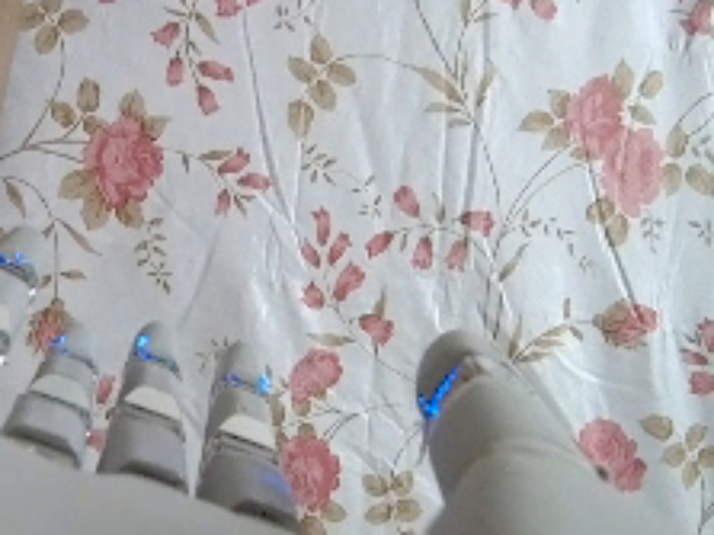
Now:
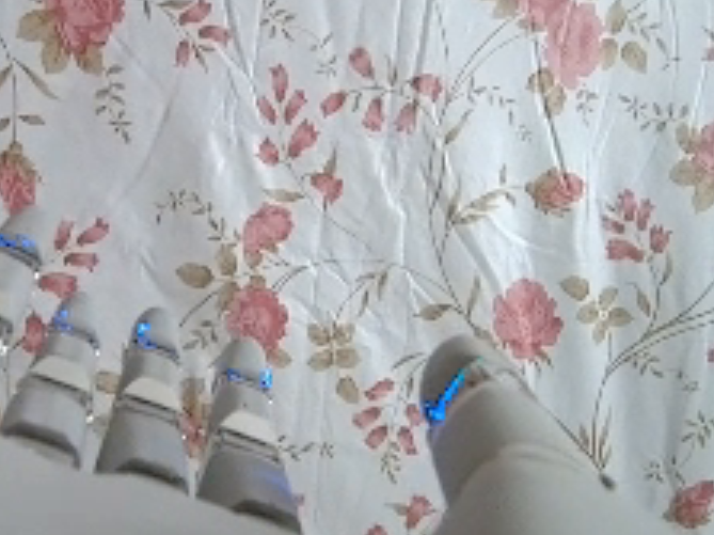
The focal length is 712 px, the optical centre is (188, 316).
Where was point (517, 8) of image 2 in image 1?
[568, 138]
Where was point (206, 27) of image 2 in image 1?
[245, 176]
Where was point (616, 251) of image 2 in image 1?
[700, 385]
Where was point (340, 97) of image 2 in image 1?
[386, 238]
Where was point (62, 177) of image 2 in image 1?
[104, 331]
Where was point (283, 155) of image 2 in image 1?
[329, 298]
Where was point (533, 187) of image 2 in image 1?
[601, 320]
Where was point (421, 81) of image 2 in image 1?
[470, 217]
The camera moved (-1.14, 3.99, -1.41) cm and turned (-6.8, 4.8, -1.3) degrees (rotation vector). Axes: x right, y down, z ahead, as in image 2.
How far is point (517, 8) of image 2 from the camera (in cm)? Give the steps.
Same point in image 1: (568, 138)
Lens distortion: small, but non-square pixels can throw off triangulation
Depth ≈ 56.0 cm
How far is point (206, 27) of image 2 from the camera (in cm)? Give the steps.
Same point in image 1: (245, 176)
Lens distortion: small, but non-square pixels can throw off triangulation
Depth ≈ 52.0 cm
